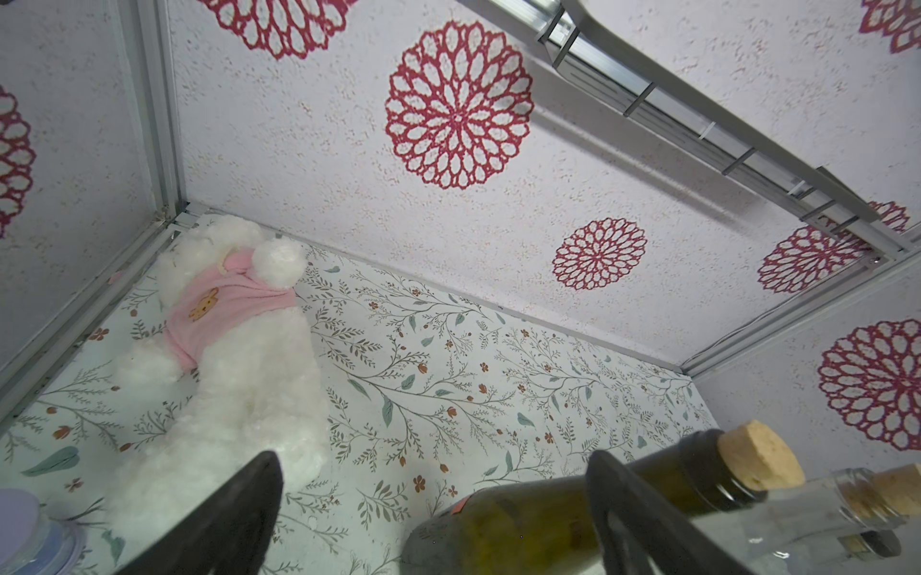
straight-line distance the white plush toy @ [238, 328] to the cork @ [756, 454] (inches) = 14.6
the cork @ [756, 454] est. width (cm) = 2.3
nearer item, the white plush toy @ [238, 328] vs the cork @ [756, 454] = cork
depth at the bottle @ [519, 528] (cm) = 20.6
